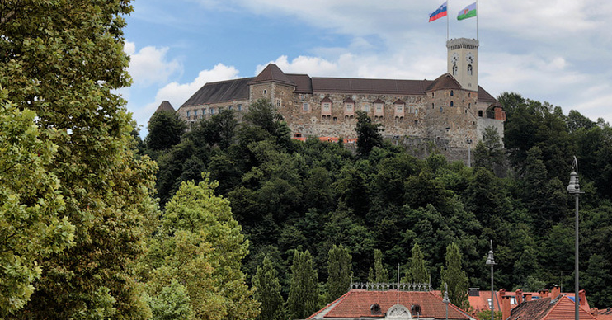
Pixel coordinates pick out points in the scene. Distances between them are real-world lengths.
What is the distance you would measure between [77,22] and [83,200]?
430cm

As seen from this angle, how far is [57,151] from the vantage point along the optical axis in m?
25.4

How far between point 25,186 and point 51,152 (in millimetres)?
1394

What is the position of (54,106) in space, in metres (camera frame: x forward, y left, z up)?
(26.62, 5.74, 1.21)

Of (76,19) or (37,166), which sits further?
(76,19)

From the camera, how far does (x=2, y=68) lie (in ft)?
83.6

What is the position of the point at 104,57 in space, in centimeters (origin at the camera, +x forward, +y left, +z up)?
(2741, 474, 241)

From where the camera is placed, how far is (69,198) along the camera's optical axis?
1009 inches

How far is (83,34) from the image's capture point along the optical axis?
2745 cm

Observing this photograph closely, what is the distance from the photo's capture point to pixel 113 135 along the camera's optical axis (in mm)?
27176

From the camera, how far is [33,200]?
78.5 ft

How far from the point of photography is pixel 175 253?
5921 centimetres

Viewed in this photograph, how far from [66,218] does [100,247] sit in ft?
13.8

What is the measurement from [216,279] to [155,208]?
59.7 ft

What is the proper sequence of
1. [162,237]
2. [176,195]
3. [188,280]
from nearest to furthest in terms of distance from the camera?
[162,237] → [188,280] → [176,195]

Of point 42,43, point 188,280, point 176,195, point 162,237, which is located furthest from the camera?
point 176,195

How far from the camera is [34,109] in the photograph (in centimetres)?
2645

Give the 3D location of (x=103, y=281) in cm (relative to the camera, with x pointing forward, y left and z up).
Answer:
(2741, 476, -286)

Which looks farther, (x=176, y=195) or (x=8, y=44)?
(x=176, y=195)

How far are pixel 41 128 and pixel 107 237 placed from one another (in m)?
2.93

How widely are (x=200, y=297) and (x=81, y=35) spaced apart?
32.7m

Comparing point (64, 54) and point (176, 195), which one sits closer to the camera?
point (64, 54)

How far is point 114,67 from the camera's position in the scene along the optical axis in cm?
2802
